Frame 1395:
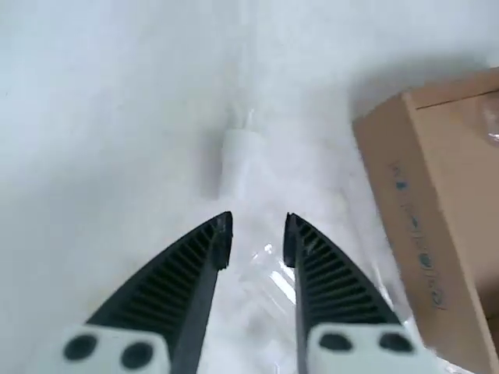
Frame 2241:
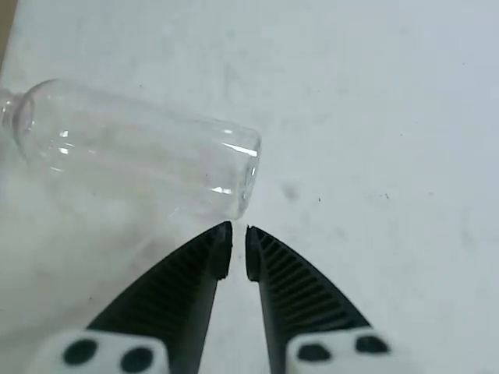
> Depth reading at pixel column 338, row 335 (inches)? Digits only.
3.1
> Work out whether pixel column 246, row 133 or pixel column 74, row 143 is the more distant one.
pixel column 246, row 133
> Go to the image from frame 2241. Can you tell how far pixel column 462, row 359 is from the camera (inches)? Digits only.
7.5
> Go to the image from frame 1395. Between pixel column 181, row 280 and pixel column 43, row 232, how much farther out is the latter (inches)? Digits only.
3.2
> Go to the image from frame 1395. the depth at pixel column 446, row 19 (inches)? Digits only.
11.0
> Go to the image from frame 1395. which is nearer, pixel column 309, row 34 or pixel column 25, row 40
pixel column 25, row 40
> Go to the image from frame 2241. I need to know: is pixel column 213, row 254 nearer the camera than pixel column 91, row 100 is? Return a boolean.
True
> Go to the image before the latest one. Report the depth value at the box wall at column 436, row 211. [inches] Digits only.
7.1
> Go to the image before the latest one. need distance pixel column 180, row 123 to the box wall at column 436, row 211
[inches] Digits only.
5.8
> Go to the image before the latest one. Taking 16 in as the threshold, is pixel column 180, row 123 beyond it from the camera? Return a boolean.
False
